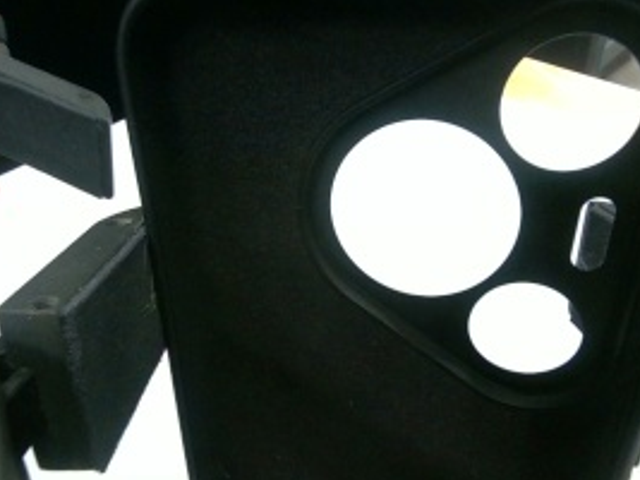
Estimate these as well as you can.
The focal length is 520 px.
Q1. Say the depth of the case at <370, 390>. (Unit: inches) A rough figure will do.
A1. approximately 3 in

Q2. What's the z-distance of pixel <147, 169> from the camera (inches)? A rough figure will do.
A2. approximately 3 in

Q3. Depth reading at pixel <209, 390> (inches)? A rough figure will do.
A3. approximately 3 in

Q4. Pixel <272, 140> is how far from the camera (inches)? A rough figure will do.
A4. approximately 3 in

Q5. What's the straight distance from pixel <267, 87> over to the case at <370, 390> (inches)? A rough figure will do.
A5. approximately 2 in

